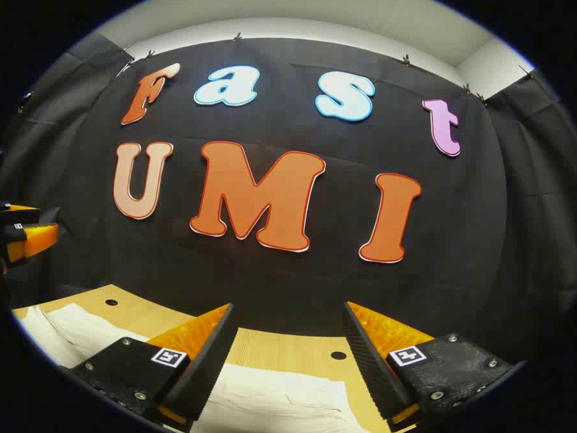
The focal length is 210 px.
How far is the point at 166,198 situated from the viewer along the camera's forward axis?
572 mm

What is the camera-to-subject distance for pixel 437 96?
513mm

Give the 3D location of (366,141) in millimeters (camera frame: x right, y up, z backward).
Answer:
(232, 252, -540)

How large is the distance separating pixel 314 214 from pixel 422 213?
0.356 m

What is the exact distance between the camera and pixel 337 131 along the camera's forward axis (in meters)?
0.540

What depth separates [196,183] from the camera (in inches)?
22.29

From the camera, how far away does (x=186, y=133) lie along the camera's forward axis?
1.813ft

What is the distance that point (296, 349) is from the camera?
1.822 feet

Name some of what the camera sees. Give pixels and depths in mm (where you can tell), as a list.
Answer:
- trousers (279, 399)
- table (285, 350): 545 mm

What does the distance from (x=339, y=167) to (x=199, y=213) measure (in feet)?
1.427

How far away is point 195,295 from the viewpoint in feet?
2.057

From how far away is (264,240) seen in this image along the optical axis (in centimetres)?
57.9

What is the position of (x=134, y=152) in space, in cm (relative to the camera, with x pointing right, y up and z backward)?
(-55.3, 26.0, -55.2)

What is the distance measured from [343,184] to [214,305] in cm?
62.7

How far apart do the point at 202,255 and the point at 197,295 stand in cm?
18.6
